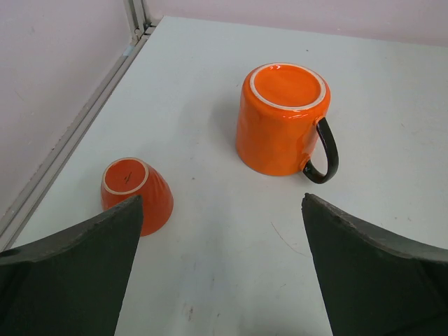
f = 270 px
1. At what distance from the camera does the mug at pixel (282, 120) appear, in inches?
9.1 in
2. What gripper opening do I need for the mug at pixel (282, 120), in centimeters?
8.4 cm
